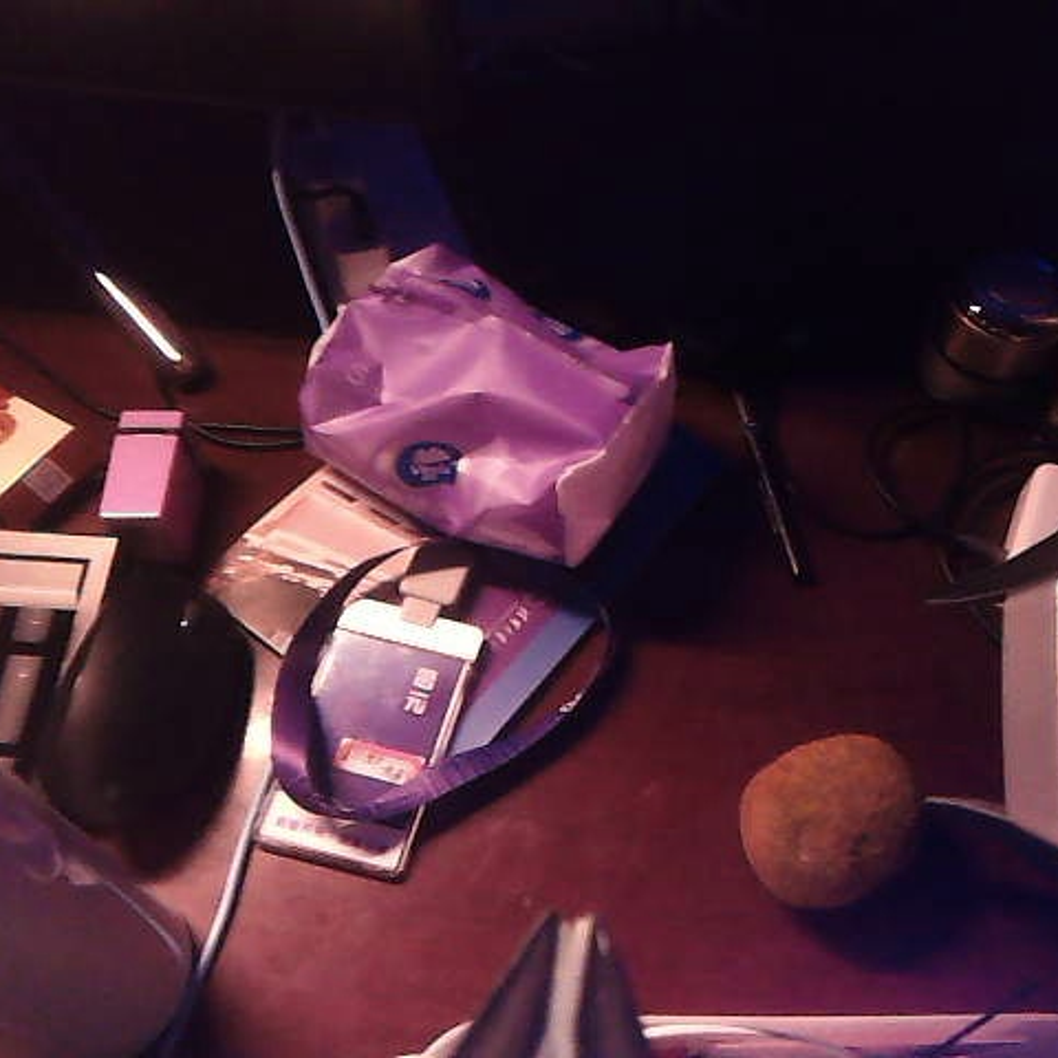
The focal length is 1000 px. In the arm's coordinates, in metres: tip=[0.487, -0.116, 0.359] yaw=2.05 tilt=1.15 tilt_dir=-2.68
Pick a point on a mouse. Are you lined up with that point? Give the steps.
Mouse: at (146, 706)
Spot straight below the gripper: below the image
Error right in the image ~ -0.170 m
Error up in the image ~ 0.143 m
Image right, in the arm's axes = (cos(yaw), sin(yaw)) = (cos(2.05), sin(2.05)) = (-0.461, 0.887)
Image up, in the arm's axes = (-sin(yaw), cos(yaw)) = (-0.887, -0.461)
Move = error right * image right + error up * image up = -0.170 * (-0.461, 0.887) + 0.143 * (-0.887, -0.461) = (-0.048, -0.217) m
Goal = tip + move = (0.487, -0.116) + (-0.048, -0.217) = (0.439, -0.333) m
Length of the move = sqrt((-0.048)**2 + (-0.217)**2) = 0.222 m
Lined up (within 0.02 m)? 0.222 >= 0.02, so no
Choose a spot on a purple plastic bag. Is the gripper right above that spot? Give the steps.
Purple plastic bag: at (486, 408)
Spot straight below the gripper: below the image
Error right in the image ~ -0.056 m
Error up in the image ~ 0.254 m
Image right, in the arm's axes = (cos(yaw), sin(yaw)) = (cos(2.05), sin(2.05)) = (-0.461, 0.887)
Image up, in the arm's axes = (-sin(yaw), cos(yaw)) = (-0.887, -0.461)
Move = error right * image right + error up * image up = -0.056 * (-0.461, 0.887) + 0.254 * (-0.887, -0.461) = (-0.199, -0.167) m
Goal = tip + move = (0.487, -0.116) + (-0.199, -0.167) = (0.288, -0.283) m
Length of the move = sqrt((-0.199)**2 + (-0.167)**2) = 0.260 m
Lined up (within 0.02 m)? 0.260 >= 0.02, so no
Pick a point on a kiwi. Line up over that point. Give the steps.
Kiwi: at (827, 818)
Spot straight below the gripper: below the image
Error right in the image ~ 0.082 m
Error up in the image ~ 0.111 m
Image right, in the arm's axes = (cos(yaw), sin(yaw)) = (cos(2.05), sin(2.05)) = (-0.461, 0.887)
Image up, in the arm's axes = (-sin(yaw), cos(yaw)) = (-0.887, -0.461)
Move = error right * image right + error up * image up = 0.082 * (-0.461, 0.887) + 0.111 * (-0.887, -0.461) = (-0.136, 0.022) m
Goal = tip + move = (0.487, -0.116) + (-0.136, 0.022) = (0.351, -0.094) m
Length of the move = sqrt((-0.136)**2 + 0.022**2) = 0.138 m
Lined up before moving (within 0.02 m)? 0.138 >= 0.02, so no
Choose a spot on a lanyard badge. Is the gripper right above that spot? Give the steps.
Lanyard badge: at (397, 706)
Spot straight below the gripper: below the image
Error right in the image ~ -0.087 m
Error up in the image ~ 0.164 m
Image right, in the arm's axes = (cos(yaw), sin(yaw)) = (cos(2.05), sin(2.05)) = (-0.461, 0.887)
Image up, in the arm's axes = (-sin(yaw), cos(yaw)) = (-0.887, -0.461)
Move = error right * image right + error up * image up = -0.087 * (-0.461, 0.887) + 0.164 * (-0.887, -0.461) = (-0.105, -0.153) m
Goal = tip + move = (0.487, -0.116) + (-0.105, -0.153) = (0.382, -0.269) m
Length of the move = sqrt((-0.105)**2 + (-0.153)**2) = 0.186 m
Lined up (within 0.02 m)? 0.186 >= 0.02, so no
